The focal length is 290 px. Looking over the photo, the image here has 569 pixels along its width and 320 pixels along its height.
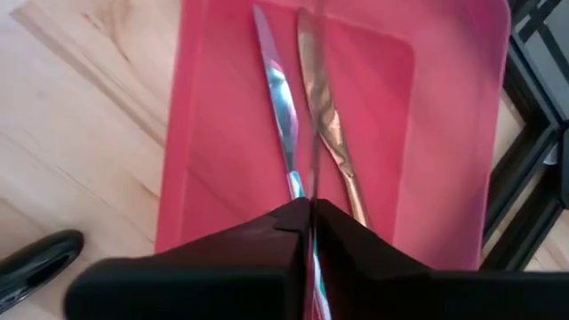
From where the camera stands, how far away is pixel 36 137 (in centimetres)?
16.0

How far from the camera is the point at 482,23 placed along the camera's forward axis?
24.3 cm

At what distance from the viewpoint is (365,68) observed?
0.223 m

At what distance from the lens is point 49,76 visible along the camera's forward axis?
161 mm

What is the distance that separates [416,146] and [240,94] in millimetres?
151

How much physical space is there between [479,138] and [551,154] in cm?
8.3

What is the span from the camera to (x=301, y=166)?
0.679 feet

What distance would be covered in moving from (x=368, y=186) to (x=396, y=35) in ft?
0.405

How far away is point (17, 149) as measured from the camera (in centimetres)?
15.8

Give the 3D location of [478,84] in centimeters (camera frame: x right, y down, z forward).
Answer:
(16.8, -6.7, 24.7)

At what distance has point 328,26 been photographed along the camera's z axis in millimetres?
212

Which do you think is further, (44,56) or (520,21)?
(520,21)

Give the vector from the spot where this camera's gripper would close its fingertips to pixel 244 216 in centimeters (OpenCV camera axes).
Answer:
(-3.8, 1.9, 8.9)

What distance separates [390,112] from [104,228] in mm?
218

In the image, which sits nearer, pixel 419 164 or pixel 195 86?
pixel 195 86

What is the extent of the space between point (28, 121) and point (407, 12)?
0.882ft

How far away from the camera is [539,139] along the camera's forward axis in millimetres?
264

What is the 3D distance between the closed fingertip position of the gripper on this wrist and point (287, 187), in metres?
0.099

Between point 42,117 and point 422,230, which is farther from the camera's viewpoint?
point 422,230

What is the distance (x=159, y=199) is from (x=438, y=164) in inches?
8.63

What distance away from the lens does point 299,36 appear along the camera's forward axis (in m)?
0.203

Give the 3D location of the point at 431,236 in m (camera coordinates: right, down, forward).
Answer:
(0.122, 0.061, 0.239)

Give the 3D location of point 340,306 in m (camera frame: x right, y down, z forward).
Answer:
(0.014, 0.037, 0.074)

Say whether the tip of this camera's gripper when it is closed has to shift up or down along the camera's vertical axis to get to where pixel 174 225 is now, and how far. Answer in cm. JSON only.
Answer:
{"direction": "down", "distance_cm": 2.2}

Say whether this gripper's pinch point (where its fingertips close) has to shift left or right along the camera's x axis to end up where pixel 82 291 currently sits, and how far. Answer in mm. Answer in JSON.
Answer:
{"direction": "left", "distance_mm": 35}
